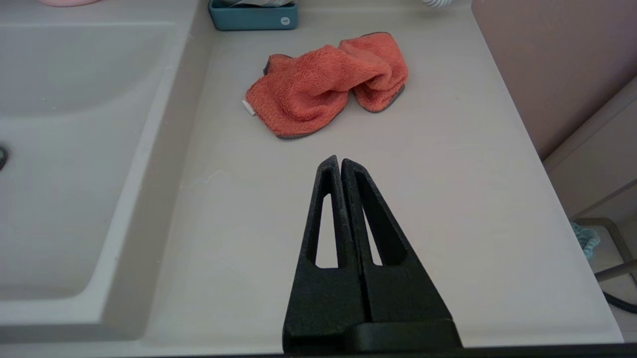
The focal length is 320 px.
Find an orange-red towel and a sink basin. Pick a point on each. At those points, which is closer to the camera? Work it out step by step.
Orange-red towel: at (297, 97), depth ≈ 32.7 cm
Sink basin: at (102, 61), depth ≈ 37.6 cm
Compare the depths: 32.7 < 37.6
Answer: orange-red towel
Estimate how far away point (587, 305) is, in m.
0.268
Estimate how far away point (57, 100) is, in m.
0.418
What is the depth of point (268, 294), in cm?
27.1
